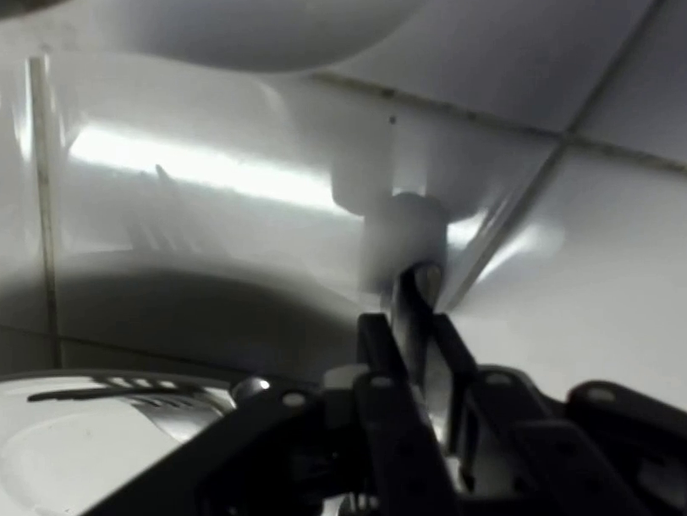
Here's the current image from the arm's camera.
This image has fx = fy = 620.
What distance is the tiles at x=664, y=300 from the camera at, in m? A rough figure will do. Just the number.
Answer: 0.17
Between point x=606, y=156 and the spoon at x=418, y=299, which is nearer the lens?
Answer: point x=606, y=156
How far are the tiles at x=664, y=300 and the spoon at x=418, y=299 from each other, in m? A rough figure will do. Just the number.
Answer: 0.07
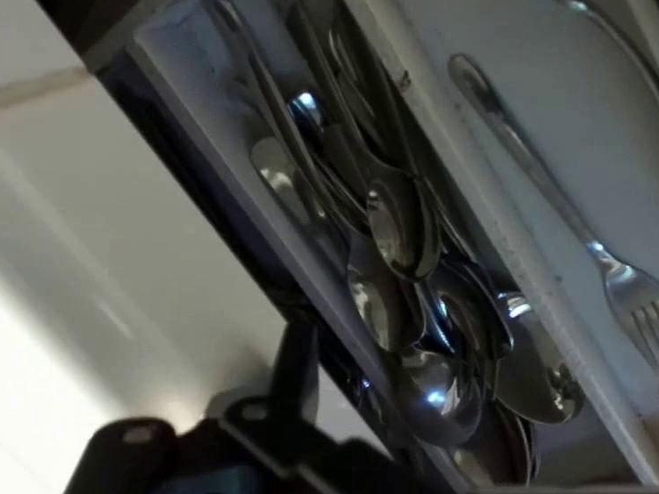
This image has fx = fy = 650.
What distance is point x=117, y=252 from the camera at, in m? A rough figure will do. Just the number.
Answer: 0.14
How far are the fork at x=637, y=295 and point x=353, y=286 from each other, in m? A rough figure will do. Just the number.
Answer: 0.12
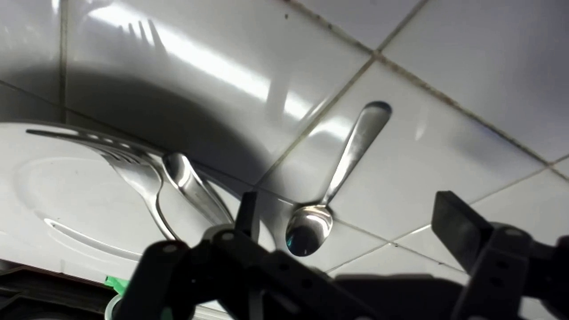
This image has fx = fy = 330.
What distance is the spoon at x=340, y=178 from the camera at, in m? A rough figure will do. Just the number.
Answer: 0.19
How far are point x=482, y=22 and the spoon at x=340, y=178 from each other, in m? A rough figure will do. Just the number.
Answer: 0.10
